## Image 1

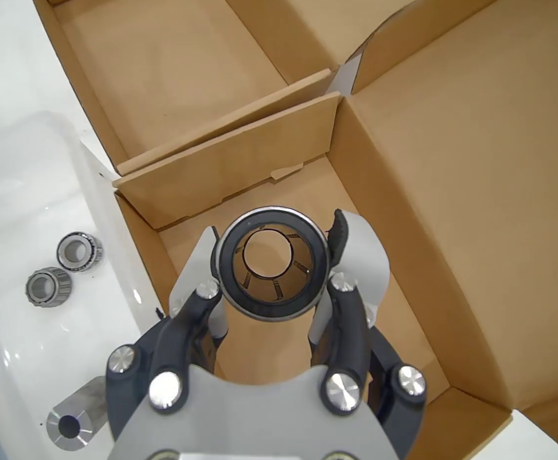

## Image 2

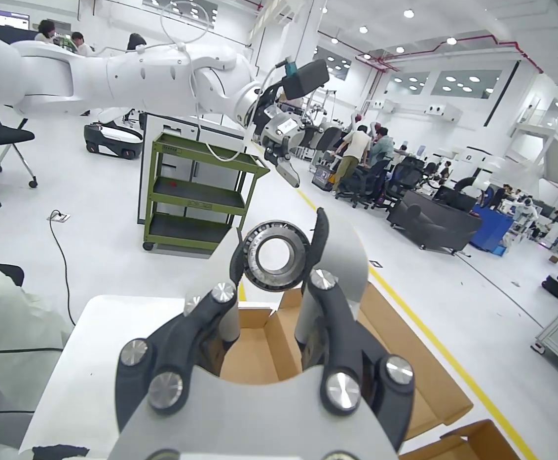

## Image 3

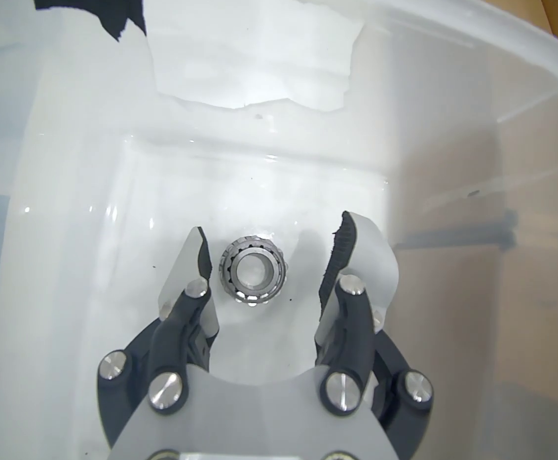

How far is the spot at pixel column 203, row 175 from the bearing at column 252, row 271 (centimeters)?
6.3 cm
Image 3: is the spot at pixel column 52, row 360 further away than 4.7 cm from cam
Yes
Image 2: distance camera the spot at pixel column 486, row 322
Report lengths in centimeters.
195.1 cm
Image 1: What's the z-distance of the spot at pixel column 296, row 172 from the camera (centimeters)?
24.9 cm
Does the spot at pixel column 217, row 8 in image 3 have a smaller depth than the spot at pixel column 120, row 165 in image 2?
Yes
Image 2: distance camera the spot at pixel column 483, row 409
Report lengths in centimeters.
120.1 cm
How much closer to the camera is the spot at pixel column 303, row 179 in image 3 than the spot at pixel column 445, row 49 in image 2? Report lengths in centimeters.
457.1 cm
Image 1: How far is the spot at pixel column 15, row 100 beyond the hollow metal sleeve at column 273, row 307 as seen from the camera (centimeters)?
12.5 cm
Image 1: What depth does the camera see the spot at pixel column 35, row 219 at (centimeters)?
21.3 cm
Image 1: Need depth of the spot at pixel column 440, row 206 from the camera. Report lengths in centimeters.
17.7 cm
